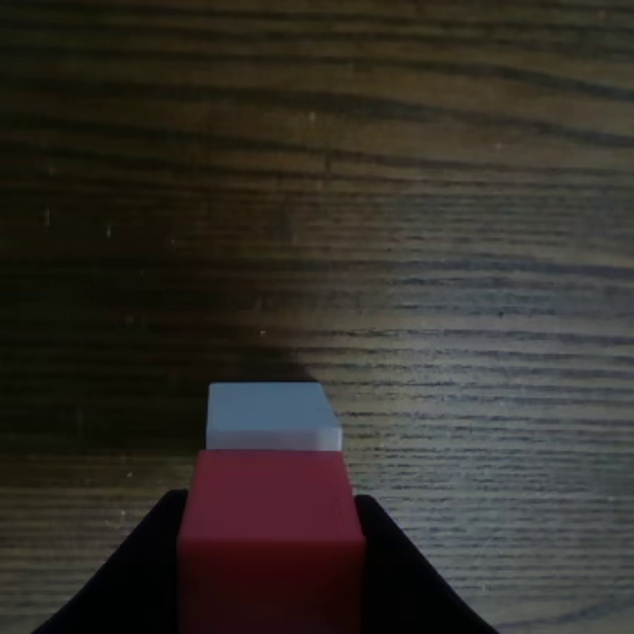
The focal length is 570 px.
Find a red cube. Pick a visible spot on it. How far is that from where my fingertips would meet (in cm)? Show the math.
Where the fingertips would meet: pixel (263, 530), depth: about 9.6 cm
Red cube: pixel (272, 539), depth: about 7.7 cm
Ahead = object depth - fingertip depth = 7.7 - 9.6 = -1.9 cm
Right of the fingertips: about 0.1 cm
Down from the fingertips: about -0.6 cm
Distance = sqrt(ahead^2 + right^2 + down^2) = sqrt((-1.9)^2 + 0.1^2 + (-0.6)^2) = 2.0 cm
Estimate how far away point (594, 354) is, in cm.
13.7
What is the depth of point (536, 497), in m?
0.144
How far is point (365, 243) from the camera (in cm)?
12.7
